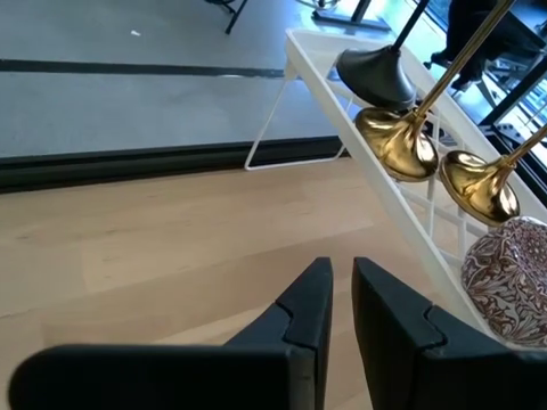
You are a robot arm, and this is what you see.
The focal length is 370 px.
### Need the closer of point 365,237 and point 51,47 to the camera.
Point 365,237.

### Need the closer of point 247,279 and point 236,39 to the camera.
Point 247,279.

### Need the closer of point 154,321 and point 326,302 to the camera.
Point 326,302.

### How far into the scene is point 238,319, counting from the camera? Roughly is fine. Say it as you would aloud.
Thirty centimetres.

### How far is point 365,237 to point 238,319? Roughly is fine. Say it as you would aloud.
Seventeen centimetres.

